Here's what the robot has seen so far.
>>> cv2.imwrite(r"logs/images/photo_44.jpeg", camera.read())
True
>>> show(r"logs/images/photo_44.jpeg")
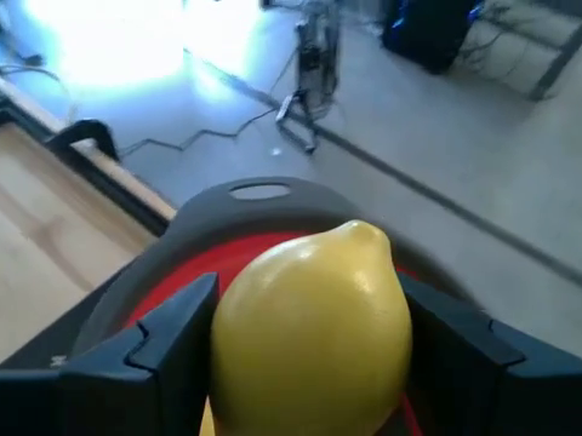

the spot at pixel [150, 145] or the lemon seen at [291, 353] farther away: The spot at pixel [150, 145]
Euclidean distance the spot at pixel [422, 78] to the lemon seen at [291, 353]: 2.65 meters
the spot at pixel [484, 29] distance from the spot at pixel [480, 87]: 0.51 meters
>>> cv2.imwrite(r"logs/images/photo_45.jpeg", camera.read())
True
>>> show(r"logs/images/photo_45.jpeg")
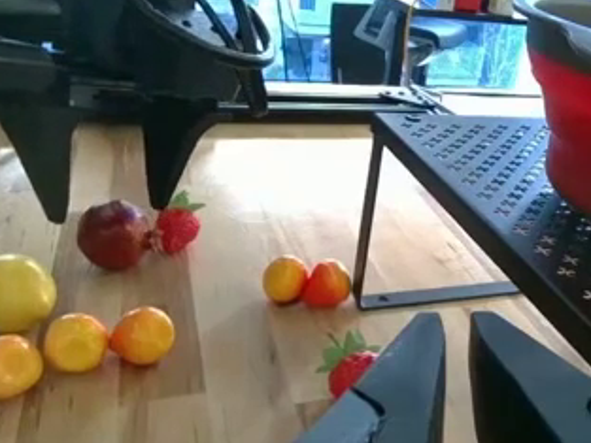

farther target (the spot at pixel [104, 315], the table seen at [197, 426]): The spot at pixel [104, 315]
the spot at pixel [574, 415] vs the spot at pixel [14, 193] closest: The spot at pixel [574, 415]
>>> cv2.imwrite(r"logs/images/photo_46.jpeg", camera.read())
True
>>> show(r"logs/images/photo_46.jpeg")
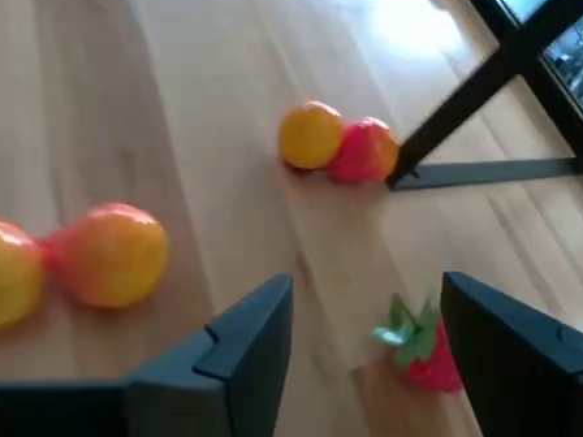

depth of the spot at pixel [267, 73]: 0.24 meters
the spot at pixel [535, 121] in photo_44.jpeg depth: 2.29 meters
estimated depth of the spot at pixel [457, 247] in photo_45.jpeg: 0.50 meters
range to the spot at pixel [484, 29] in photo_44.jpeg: 2.66 meters
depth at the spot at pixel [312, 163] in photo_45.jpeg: 0.66 meters
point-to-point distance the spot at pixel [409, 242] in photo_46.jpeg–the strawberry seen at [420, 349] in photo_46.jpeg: 0.07 meters
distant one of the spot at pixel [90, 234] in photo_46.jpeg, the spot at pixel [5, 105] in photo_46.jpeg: The spot at pixel [5, 105] in photo_46.jpeg
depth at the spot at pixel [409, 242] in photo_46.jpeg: 0.21 meters
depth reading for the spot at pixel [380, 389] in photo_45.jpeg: 0.07 meters
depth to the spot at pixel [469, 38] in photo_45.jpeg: 3.30 meters
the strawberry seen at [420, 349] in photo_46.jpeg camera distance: 0.15 meters
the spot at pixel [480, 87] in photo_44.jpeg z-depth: 2.47 meters
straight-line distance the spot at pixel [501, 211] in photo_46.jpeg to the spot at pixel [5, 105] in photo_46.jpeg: 0.26 meters
